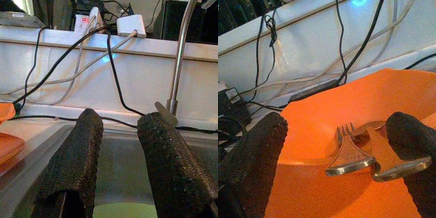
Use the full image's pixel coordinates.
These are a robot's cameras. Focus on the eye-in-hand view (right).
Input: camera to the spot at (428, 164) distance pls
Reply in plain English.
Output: Roughly 0.065m from the viewpoint.
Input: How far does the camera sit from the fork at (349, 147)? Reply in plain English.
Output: Close to 0.089m.
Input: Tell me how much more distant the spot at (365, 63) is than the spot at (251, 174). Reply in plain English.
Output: I'd say 0.396m.
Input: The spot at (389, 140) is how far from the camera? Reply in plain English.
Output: It's 0.103m away.
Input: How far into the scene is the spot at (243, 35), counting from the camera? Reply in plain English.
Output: About 0.459m from the camera.
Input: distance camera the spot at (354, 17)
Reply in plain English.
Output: I'd say 0.418m.
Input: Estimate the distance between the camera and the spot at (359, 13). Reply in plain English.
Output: Roughly 0.413m.
